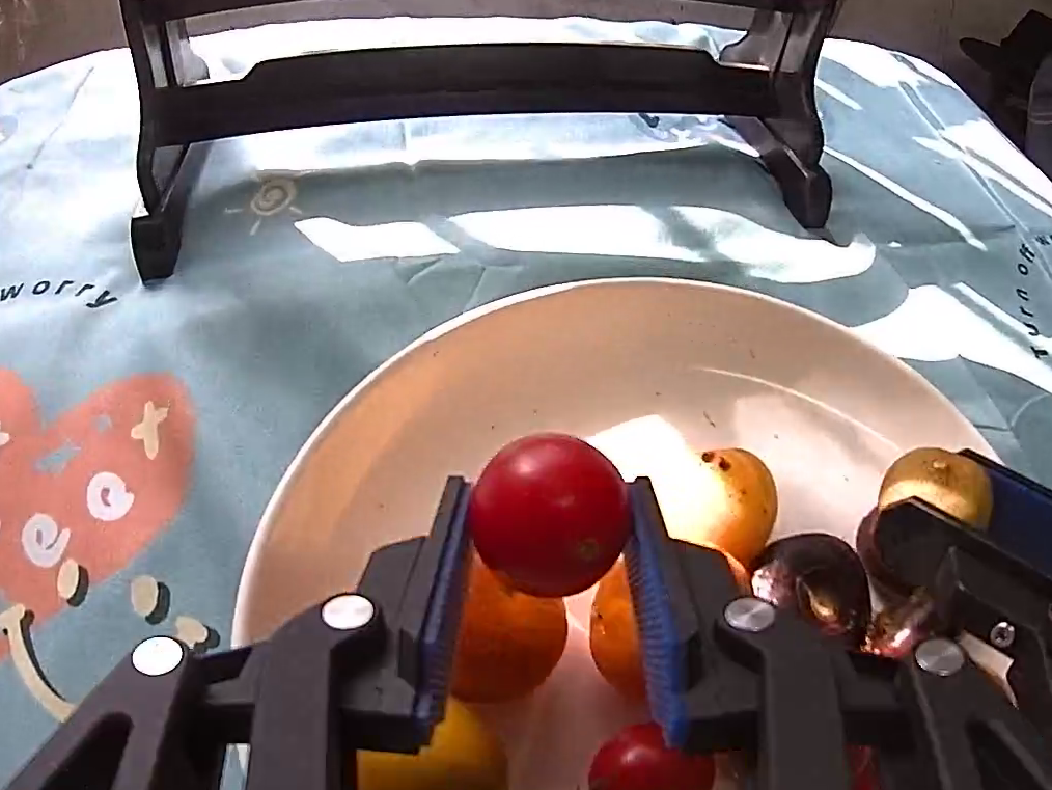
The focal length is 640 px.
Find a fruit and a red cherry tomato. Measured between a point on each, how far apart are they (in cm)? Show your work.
Fruit: at (444, 789), depth ≈ 11.2 cm
Red cherry tomato: at (548, 504), depth ≈ 10.2 cm
Difference across the image ≈ 7.5 cm
Depth difference = 11.2 - 10.2 = 1.0 cm
Straight-line distance = sqrt(difference across the image^2 + depth difference^2) = sqrt(7.5^2 + 1.0^2) = 7.6 cm
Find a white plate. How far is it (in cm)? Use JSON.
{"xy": [658, 372], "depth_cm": 23.0}
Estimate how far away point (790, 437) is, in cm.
22.3
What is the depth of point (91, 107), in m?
0.34
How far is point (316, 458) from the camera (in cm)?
17.0
